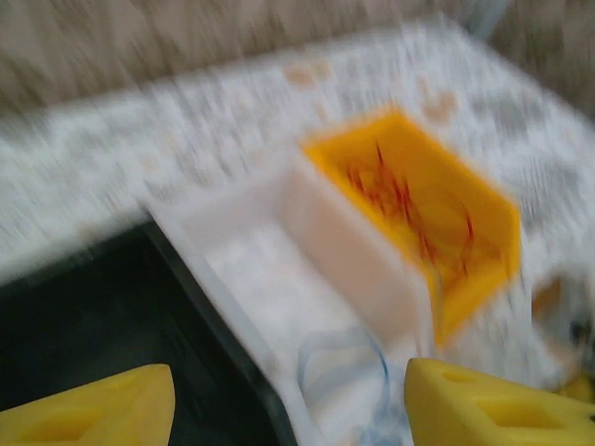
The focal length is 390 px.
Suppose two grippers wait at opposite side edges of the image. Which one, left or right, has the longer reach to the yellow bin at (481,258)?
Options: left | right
left
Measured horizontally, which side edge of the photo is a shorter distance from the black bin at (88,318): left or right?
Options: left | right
left
